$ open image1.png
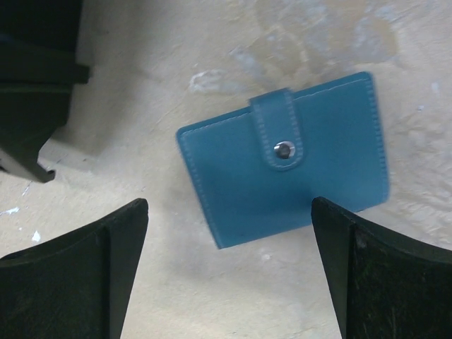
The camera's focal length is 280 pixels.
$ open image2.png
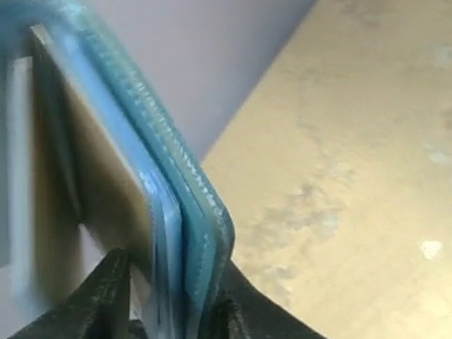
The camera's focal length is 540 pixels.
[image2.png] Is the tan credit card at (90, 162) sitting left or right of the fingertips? left
